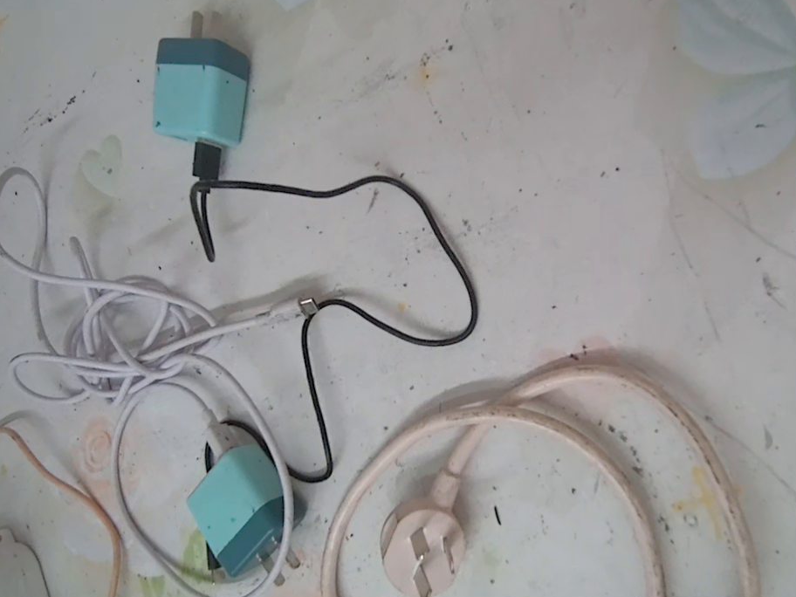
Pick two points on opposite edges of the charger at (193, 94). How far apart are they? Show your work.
Physical size ~ 4.6 cm
Opposite edges: (154, 91), (246, 100)
Size in the image = sqrt((246 - 154)**2 + (100 - 91)**2) = 92 px
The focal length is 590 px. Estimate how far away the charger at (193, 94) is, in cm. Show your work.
Depth = focal length * physical size / size in the image = 590 * 4.6 / 92 = 29.5 cm
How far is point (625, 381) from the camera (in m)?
0.230
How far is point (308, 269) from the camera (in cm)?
29.7
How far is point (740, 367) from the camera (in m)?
0.226
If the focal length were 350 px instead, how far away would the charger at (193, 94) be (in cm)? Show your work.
Depth = focal length * physical size / size in the image = 350 * 4.6 / 92 = 17.5 cm
